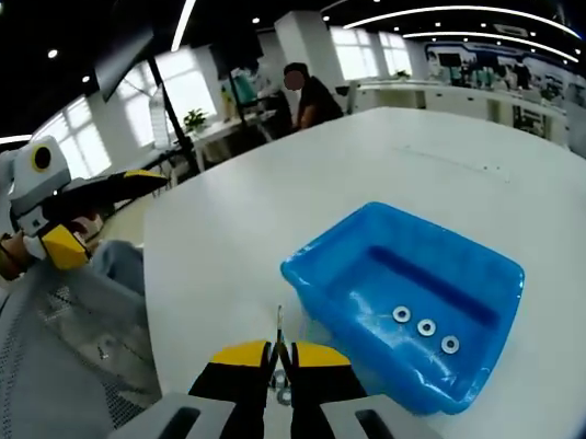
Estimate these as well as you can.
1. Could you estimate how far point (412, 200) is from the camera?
I'd estimate 30.5 centimetres.
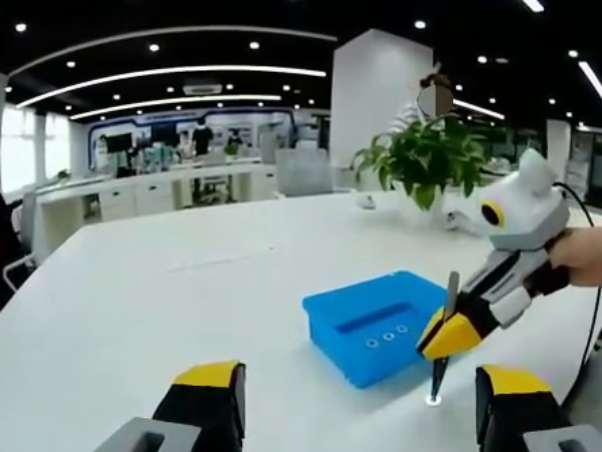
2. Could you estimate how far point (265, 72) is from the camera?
I'd estimate 477.7 centimetres.
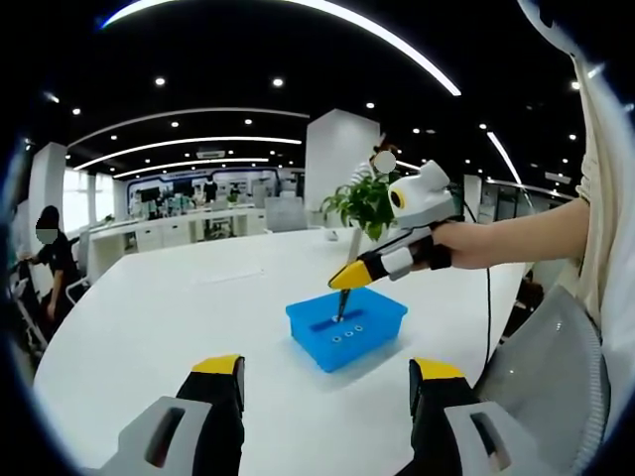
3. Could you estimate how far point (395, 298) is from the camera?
I'd estimate 47.1 centimetres.
